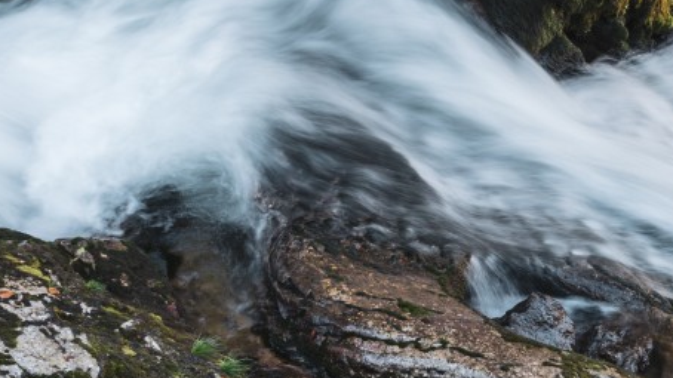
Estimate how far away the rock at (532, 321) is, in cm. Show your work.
Endpoints: (497, 319), (572, 348)
Real size ≈ 39.1 cm
Size in pixels = √((572 − 497)² + (348 − 319)²) = 80 px
Focal length ≈ 1260 px
Depth = focal length × real size ÷ size in pixels = 1260 × 39.1 ÷ 80 = 615.8 cm
